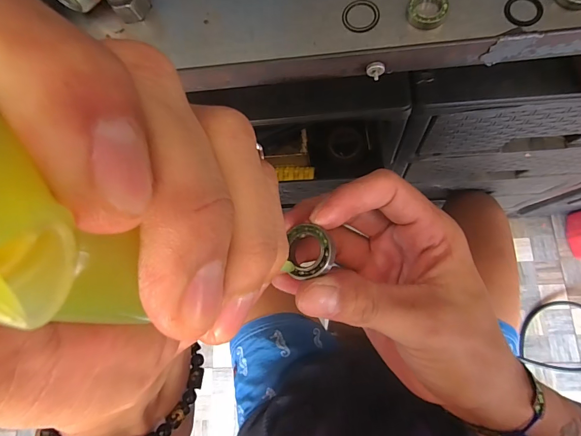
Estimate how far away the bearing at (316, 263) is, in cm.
16.1
